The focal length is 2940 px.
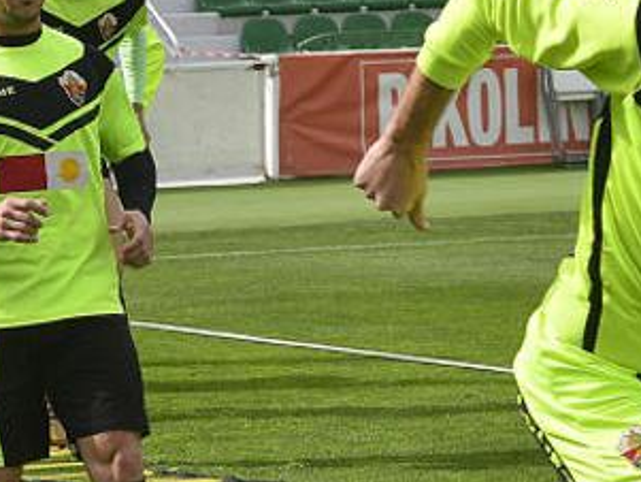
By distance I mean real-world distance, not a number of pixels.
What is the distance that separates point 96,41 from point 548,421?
6.30m

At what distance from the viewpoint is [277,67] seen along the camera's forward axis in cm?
2917

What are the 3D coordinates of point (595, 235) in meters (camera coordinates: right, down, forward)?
(0.53, -0.01, 5.67)

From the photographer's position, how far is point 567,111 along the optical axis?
30.7 m

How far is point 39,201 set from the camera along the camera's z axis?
7.33 metres

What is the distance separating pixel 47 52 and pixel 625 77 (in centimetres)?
263

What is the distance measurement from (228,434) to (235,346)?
3.39 meters

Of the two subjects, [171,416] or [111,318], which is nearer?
[111,318]

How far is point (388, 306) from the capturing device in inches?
702

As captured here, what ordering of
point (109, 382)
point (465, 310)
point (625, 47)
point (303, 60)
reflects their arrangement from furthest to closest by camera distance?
point (303, 60) → point (465, 310) → point (109, 382) → point (625, 47)

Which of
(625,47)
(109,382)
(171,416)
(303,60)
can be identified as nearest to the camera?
(625,47)

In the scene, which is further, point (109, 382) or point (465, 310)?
point (465, 310)

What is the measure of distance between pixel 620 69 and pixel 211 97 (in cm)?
2382

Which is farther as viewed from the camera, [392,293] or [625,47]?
[392,293]

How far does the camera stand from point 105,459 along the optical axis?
7457 millimetres

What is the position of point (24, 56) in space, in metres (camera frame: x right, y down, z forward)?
(-0.77, -0.48, 7.70)

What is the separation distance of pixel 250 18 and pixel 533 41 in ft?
91.6

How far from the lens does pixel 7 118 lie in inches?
301

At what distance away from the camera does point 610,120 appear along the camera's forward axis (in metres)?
5.64

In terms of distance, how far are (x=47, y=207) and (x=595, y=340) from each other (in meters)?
2.12

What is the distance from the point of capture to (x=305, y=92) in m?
29.4

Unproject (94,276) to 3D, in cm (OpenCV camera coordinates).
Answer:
(-58, 9, 764)

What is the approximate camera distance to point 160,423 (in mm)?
13089
